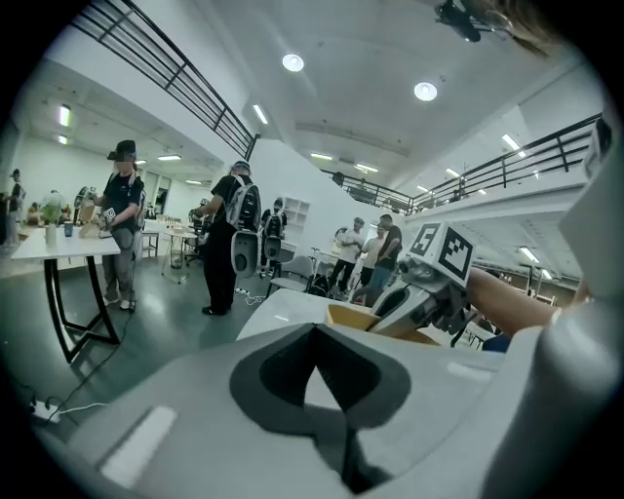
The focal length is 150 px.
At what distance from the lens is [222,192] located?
111.6 cm

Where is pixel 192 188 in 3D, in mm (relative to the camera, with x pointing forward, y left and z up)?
(4906, 5090, 2675)

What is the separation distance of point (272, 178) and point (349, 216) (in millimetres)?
2317

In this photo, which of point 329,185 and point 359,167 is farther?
point 359,167

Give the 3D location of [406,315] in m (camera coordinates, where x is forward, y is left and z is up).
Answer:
(0.156, -0.114, -0.078)

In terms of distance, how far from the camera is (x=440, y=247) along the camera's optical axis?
14.0 centimetres

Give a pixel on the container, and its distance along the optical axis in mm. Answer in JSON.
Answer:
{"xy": [366, 320], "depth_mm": 187}

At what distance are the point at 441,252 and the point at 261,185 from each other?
169.69 inches

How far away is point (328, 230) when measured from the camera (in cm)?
370.9

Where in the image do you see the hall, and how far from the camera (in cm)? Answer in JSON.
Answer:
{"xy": [229, 244], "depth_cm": 124.7}

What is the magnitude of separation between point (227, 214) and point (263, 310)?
0.976 meters

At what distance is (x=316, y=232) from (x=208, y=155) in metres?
3.248

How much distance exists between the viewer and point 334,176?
16.660 ft

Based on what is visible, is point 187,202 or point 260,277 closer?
point 260,277

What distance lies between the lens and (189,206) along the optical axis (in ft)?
16.195

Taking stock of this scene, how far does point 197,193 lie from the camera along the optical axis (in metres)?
4.940

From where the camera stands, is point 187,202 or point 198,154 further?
point 187,202

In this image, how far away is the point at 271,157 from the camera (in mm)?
3656

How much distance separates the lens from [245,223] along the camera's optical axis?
4.202ft
